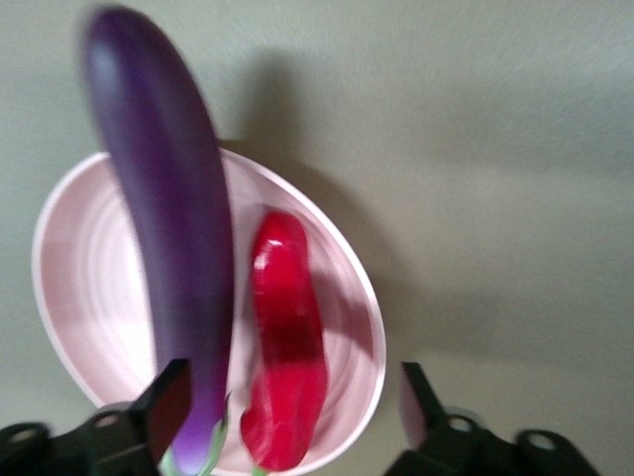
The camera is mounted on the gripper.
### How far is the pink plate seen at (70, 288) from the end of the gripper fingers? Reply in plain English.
The distance from the fingertips to the pink plate seen at (70, 288) is 14.9cm.

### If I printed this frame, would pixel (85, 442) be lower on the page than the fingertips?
Yes.

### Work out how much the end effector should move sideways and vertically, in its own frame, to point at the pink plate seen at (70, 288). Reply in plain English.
In the gripper frame, pointing the fingers straight at the pink plate seen at (70, 288) calls for a shift of 13.4cm left and 3.1cm up.

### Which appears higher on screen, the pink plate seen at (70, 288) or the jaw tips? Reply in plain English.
In the image, the pink plate seen at (70, 288) appears higher than the jaw tips.

